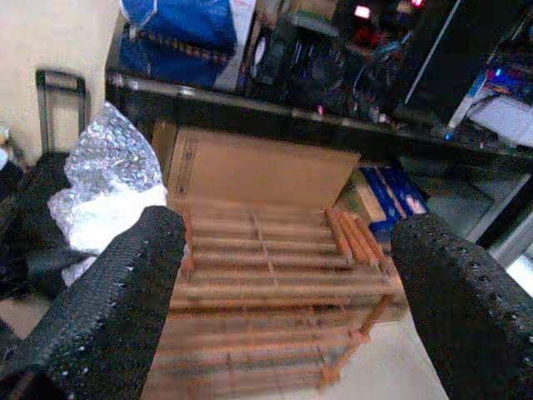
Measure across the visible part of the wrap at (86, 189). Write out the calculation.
Actual size: about 9.5 cm
Endpoints: (51, 216), (148, 144)
Apparent size = sqrt((148 - 51)^2 + (216 - 144)^2) = 121 px
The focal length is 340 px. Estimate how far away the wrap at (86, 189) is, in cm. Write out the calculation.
Distance from the camera = focal length * actual size / apparent size = 340 * 9.5 / 121 = 26.7 cm
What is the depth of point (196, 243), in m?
0.615
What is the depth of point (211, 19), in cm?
88.3
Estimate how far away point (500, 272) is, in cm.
6.7
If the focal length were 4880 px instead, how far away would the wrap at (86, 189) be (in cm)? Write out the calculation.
Distance from the camera = focal length * actual size / apparent size = 4880 * 9.5 / 121 = 383.1 cm
